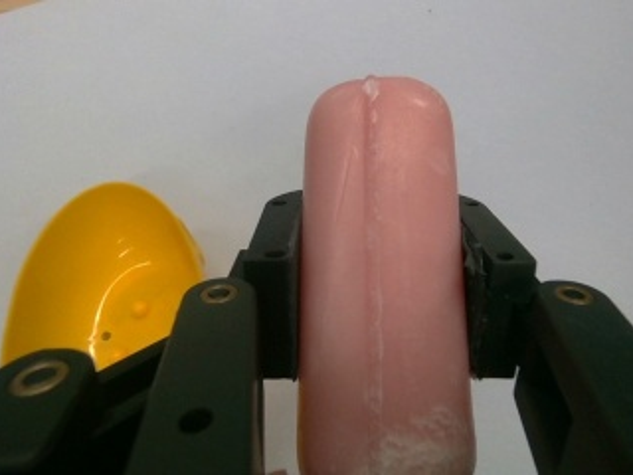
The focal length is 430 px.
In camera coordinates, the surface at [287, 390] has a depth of 20cm.
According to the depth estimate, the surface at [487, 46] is 28cm from the camera.
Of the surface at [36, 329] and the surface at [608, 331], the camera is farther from the surface at [36, 329].
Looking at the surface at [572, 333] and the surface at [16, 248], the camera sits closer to the surface at [572, 333].
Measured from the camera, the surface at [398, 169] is 8cm away.
